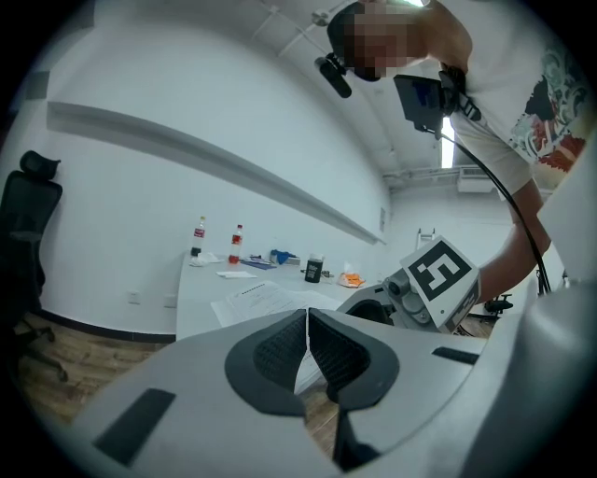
The camera is separated from pixel column 396, row 131 by 1.80m.
Pixel column 257, row 266 appears at a camera distance of 0.88m.
Of pixel column 305, row 146 and pixel column 381, row 226, the more remote from the camera is pixel column 381, row 226.
The camera sees pixel column 406, row 251 at a depth of 2.93m.
